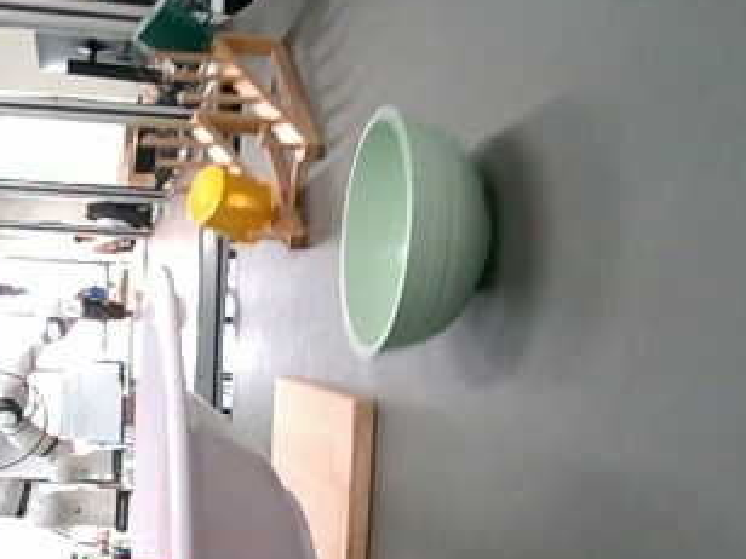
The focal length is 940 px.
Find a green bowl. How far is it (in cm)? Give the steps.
Pixel: (417, 214)
Opposite edges: (410, 342), (422, 124)
Apparent size = √((422 − 410)² + (342 − 124)²) = 218 px
Actual size ≈ 11.1 cm
Distance from the camera = focal length × actual size / apparent size = 940 × 11.1 / 218 = 47.9 cm
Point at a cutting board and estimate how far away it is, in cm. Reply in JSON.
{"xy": [320, 431], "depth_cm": 80.3}
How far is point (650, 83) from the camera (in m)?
0.36
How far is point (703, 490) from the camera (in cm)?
31.5
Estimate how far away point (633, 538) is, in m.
0.36
